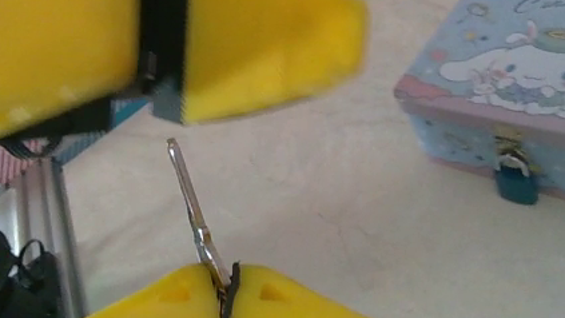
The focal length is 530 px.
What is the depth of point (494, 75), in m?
0.358
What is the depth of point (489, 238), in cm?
35.7
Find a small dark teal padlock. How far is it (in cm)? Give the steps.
Pixel: (514, 178)
Endpoints: (496, 183), (532, 174)
Size in pixels = √((532 − 496)² + (183 − 174)²) = 37 px
Physical size ≈ 2.4 cm
Depth = focal length × physical size / size in pixels = 530 × 2.4 / 37 = 34.4 cm
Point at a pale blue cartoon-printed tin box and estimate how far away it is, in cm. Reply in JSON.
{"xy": [548, 70], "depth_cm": 33.8}
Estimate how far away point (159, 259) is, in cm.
50.3
